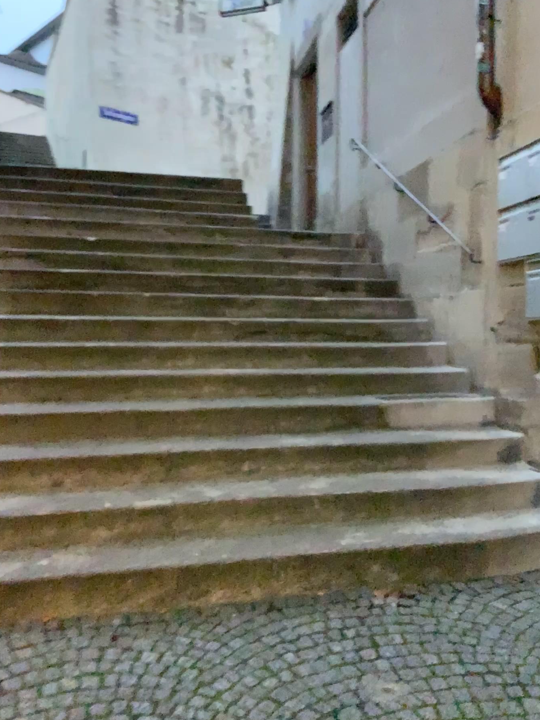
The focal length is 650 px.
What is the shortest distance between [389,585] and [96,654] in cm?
120

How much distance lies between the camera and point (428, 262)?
15.3ft

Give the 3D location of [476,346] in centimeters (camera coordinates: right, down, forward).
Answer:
(130, -8, 407)

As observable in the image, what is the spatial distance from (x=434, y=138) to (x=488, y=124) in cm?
61

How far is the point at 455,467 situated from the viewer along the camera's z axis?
337 centimetres

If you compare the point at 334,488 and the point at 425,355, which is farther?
the point at 425,355

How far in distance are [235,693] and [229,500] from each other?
1.04 meters

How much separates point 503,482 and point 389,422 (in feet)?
2.27

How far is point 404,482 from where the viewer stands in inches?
124

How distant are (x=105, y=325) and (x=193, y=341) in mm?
578

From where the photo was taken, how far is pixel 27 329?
13.2 feet

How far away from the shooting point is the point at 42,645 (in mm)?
2210

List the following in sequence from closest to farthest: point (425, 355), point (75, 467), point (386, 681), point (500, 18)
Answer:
1. point (386, 681)
2. point (75, 467)
3. point (500, 18)
4. point (425, 355)

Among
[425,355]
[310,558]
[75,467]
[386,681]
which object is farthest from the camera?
[425,355]

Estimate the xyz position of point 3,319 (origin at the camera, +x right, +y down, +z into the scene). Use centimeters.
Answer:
(-168, -25, 405)

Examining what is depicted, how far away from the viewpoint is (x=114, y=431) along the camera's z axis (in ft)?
10.7

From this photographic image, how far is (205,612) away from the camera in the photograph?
8.08 ft

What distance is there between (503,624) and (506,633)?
7 cm

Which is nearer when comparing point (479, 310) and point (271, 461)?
point (271, 461)

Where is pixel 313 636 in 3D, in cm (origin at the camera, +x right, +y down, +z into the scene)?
(16, 99, 233)

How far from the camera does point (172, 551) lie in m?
2.63

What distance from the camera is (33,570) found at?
2494 mm
